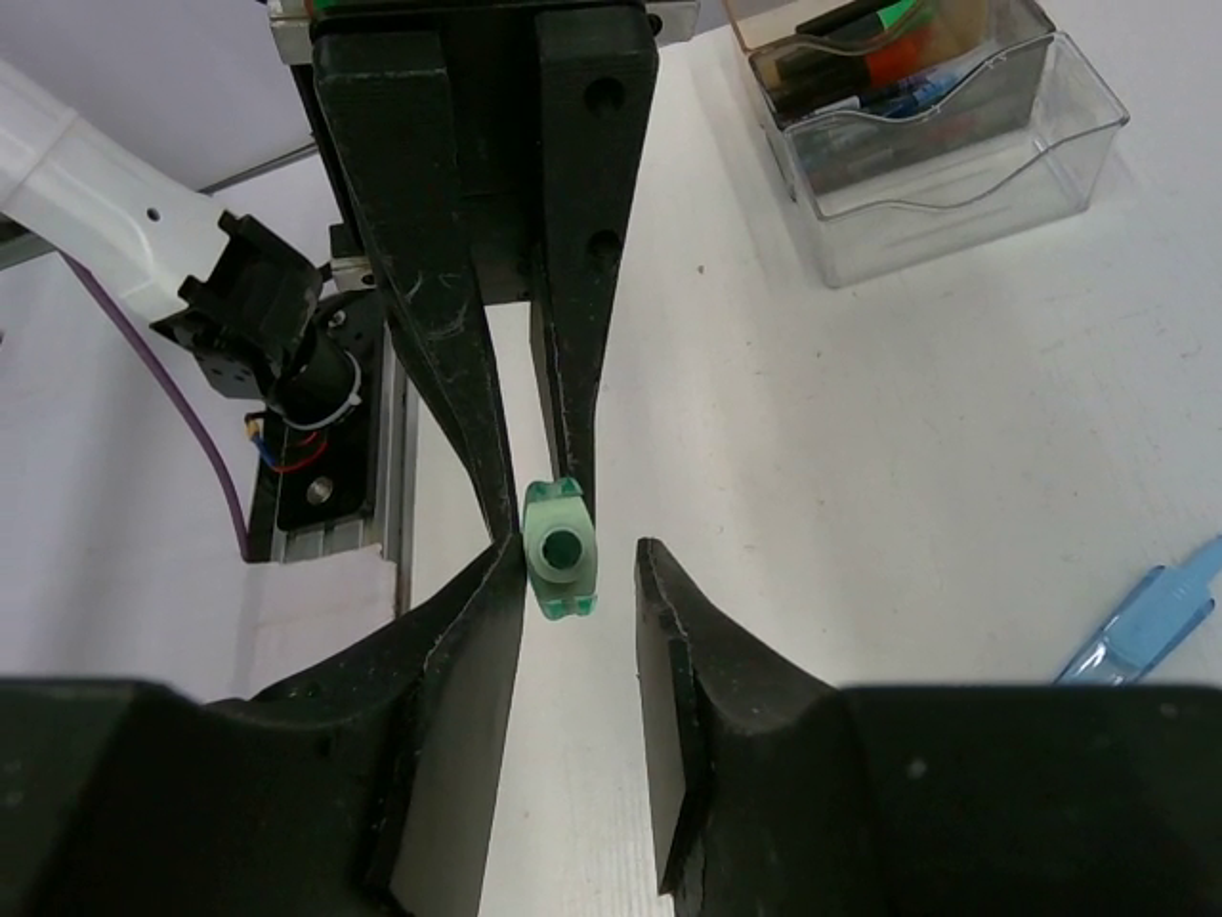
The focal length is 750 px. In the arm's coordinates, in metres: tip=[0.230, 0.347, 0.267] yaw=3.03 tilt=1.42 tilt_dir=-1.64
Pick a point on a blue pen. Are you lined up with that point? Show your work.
Blue pen: pixel (1169, 602)
Where the gripper would land if it went straight down: (579, 552)
Error right in the picture ~ 0.190 m
Error up in the picture ~ 0.052 m (as if seen from straight overhead; perspective puts the point's pixel below the landing spot)
Picture right, in the arm's axes = (cos(yaw), sin(yaw)) = (cos(3.03), sin(3.03)) = (-0.994, 0.111)
Picture up, in the arm's axes = (-sin(yaw), cos(yaw)) = (-0.111, -0.994)
Move = error right * picture right + error up * picture up = 0.190 * (-0.994, 0.111) + 0.052 * (-0.111, -0.994) = (-0.195, -0.031) m
Goal = tip + move = (0.230, 0.347) + (-0.195, -0.031) = (0.035, 0.316) m
Length of the move = sqrt((-0.195)**2 + (-0.031)**2) = 0.197 m
Lined up (within 0.02 m)? 0.197 >= 0.02, so no
